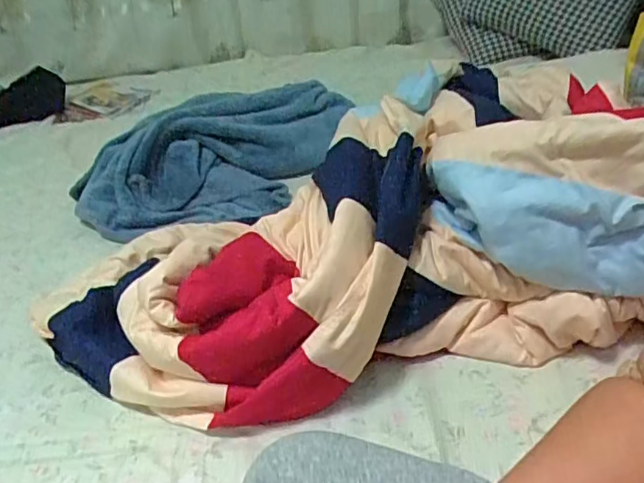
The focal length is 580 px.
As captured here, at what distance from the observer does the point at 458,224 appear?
0.663m

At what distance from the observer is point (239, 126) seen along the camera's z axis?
1062 mm

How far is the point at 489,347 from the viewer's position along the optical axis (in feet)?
2.221

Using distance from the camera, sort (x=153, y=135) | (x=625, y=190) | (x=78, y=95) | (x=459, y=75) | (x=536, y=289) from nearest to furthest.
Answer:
(x=625, y=190) → (x=536, y=289) → (x=459, y=75) → (x=153, y=135) → (x=78, y=95)

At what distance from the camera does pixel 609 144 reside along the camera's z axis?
0.561m

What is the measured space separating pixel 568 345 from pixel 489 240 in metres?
0.169

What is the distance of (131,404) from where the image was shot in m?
0.665

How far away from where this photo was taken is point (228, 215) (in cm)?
99.7

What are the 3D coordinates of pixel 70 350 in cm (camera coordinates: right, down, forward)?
(-30.2, 13.1, 69.5)

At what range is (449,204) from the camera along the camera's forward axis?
662 mm

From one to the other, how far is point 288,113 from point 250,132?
0.079m

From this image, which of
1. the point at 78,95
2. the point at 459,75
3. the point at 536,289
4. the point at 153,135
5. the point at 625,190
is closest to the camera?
the point at 625,190

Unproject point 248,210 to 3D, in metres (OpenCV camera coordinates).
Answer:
(-0.127, -0.053, 1.002)

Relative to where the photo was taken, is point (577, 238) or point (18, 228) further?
point (18, 228)

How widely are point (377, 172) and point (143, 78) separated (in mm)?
1210

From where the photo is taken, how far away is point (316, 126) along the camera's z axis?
3.556 ft

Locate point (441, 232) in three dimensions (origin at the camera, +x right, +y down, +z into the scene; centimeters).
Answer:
(14.1, -1.1, 68.7)

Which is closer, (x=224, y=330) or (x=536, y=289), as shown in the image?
(x=224, y=330)

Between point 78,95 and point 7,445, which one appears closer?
point 7,445

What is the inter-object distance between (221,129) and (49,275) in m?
0.384

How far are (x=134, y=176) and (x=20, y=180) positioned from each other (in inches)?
14.15

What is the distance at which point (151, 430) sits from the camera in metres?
0.648

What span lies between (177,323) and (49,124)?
3.499ft
